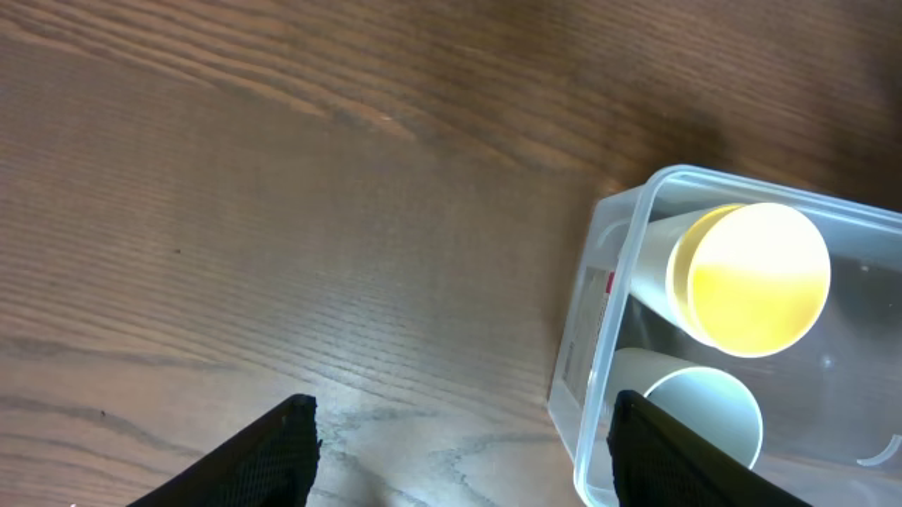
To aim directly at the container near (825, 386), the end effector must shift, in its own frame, down.
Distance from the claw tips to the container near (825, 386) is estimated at 39 centimetres.
